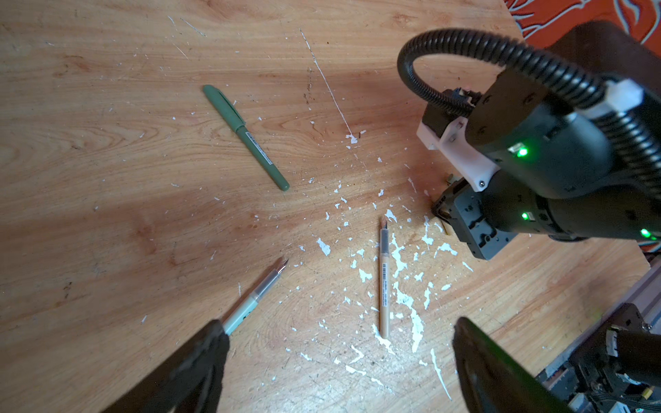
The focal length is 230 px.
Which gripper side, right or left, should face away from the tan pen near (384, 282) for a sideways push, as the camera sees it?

left

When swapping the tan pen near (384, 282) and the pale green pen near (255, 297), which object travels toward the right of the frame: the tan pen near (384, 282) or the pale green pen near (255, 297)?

the pale green pen

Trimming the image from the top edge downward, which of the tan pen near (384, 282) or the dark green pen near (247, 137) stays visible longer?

the tan pen

